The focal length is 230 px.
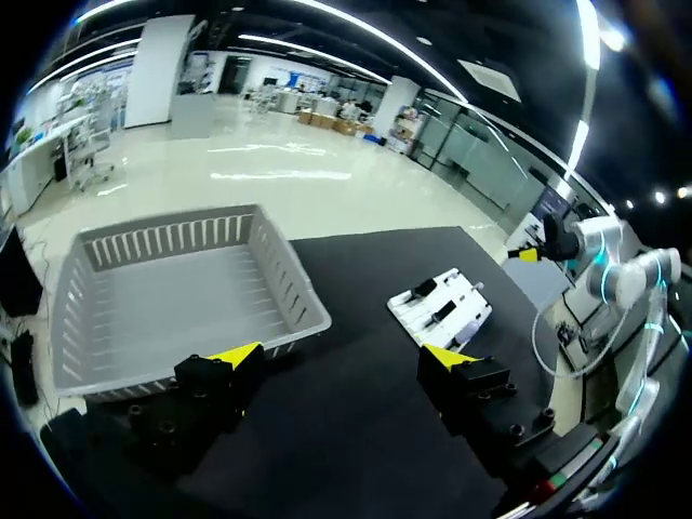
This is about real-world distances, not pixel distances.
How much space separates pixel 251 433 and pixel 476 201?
18.863 feet

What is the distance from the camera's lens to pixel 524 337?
48.5 centimetres

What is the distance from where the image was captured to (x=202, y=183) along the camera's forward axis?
5.950ft

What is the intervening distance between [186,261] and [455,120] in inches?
257.03

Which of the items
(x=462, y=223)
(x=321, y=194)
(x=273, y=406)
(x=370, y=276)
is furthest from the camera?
(x=462, y=223)

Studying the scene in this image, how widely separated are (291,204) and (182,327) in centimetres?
188.9

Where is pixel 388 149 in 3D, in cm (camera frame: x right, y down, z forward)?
(108.0, -315.1, 568.9)

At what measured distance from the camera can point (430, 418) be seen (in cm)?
25.5

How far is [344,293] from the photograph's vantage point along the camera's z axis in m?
0.384

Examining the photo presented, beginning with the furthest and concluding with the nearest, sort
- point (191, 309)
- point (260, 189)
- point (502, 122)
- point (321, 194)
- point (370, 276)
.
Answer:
point (502, 122) > point (321, 194) > point (260, 189) > point (370, 276) > point (191, 309)

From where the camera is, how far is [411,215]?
8.898ft

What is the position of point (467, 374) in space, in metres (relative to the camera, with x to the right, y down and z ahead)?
(0.046, 0.044, 0.073)

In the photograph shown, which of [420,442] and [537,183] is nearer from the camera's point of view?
[420,442]

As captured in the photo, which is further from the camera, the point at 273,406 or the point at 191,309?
the point at 191,309

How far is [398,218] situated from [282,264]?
7.691 feet

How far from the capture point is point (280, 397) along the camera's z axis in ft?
0.732

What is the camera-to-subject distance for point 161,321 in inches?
8.67

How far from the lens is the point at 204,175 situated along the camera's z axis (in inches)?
75.61

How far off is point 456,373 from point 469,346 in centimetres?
38.6

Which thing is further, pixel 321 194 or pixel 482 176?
pixel 482 176

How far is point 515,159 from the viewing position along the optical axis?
12.440 feet

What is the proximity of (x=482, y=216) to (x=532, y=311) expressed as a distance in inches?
168.87

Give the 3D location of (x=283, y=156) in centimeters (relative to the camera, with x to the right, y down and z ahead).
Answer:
(-93.6, -153.0, 289.7)
